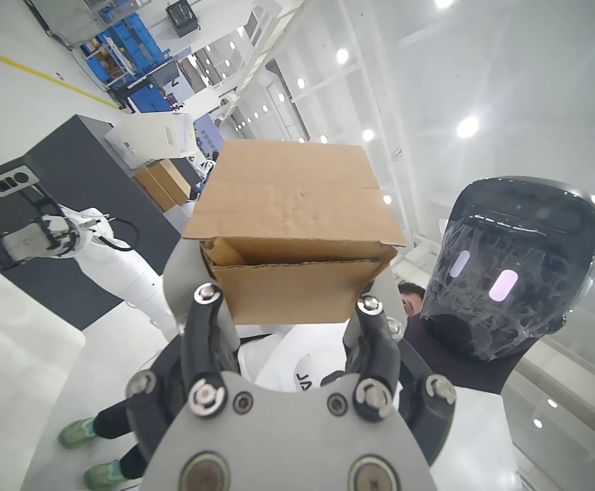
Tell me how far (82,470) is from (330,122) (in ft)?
24.320

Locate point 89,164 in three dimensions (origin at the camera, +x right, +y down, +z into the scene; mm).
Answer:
(-829, -347, 868)

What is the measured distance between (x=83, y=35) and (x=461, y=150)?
7677mm

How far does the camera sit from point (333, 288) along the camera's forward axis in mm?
105

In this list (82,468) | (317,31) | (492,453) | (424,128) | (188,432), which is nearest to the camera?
(188,432)

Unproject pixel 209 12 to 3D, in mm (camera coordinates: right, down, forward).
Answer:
(-2072, -6079, 5241)

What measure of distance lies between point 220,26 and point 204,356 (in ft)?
27.428

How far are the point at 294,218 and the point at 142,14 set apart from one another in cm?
800.7

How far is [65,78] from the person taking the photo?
3.143 metres

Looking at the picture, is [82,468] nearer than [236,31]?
Yes

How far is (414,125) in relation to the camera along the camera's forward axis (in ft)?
14.105

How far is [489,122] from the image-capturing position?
125.90 inches

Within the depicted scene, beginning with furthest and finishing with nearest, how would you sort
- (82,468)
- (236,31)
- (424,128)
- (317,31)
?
(236,31)
(317,31)
(424,128)
(82,468)

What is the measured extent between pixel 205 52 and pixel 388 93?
579.7 centimetres

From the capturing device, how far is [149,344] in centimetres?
171.6

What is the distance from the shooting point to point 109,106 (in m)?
4.475

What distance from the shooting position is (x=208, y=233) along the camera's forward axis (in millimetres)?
82

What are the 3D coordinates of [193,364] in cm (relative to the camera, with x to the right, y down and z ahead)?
(-3.0, 3.6, 6.7)

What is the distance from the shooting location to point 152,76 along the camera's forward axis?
18.181ft

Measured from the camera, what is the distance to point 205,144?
6.556 m

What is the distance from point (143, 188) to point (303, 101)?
6.970 m

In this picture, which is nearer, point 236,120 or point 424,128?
point 424,128

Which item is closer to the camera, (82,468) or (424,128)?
(82,468)
